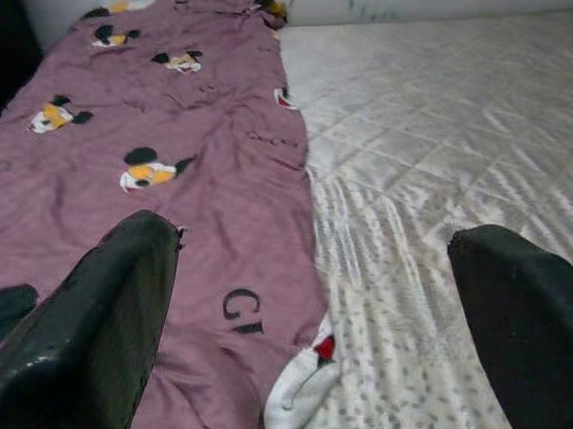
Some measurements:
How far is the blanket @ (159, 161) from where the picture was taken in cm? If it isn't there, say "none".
Approximately 72.5 cm
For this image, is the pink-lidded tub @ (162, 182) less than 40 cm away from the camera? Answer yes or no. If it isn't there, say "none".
none
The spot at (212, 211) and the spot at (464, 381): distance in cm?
Approximately 38.0 cm
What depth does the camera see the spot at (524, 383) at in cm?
Approximately 7.4 cm
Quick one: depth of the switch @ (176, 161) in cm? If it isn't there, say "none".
none
